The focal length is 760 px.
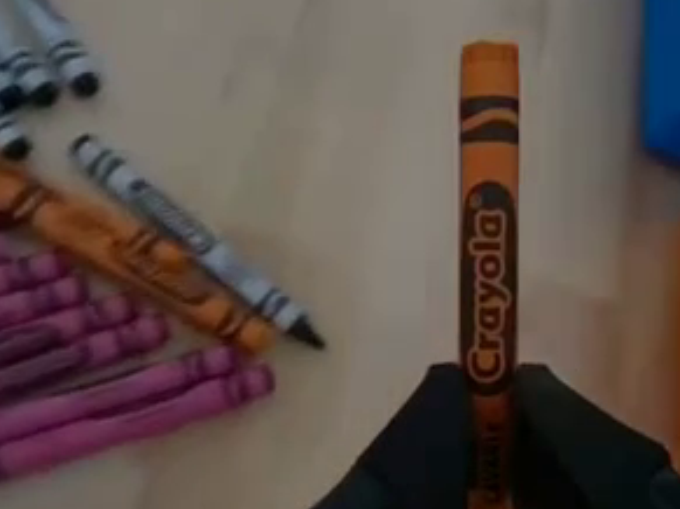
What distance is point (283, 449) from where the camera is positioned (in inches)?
8.31

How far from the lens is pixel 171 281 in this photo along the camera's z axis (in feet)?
0.70

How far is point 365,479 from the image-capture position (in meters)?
0.07

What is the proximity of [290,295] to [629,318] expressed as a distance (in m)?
0.12

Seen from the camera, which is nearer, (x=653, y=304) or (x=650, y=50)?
(x=653, y=304)

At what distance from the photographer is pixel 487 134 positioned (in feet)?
0.34

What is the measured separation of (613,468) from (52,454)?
0.513 feet

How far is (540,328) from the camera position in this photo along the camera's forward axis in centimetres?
24.8

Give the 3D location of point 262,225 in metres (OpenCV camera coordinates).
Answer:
(-0.023, -0.009, 0.236)

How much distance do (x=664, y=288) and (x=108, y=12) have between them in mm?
213

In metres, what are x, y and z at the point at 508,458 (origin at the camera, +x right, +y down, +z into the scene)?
(0.022, 0.027, 0.096)

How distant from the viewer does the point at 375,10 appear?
282 millimetres

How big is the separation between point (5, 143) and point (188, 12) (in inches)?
3.01

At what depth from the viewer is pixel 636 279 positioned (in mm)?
267

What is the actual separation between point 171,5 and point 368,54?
0.221 ft

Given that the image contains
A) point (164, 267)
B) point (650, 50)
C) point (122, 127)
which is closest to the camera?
point (164, 267)

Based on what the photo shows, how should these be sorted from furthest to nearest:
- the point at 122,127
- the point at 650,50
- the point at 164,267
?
the point at 650,50 > the point at 122,127 > the point at 164,267

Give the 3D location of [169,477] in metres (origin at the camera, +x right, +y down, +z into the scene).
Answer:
(-0.043, 0.058, 0.201)

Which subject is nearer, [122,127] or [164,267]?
[164,267]

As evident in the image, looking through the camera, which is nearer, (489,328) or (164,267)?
(489,328)

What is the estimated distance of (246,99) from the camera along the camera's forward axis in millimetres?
252

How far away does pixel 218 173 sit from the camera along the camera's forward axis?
9.39 inches
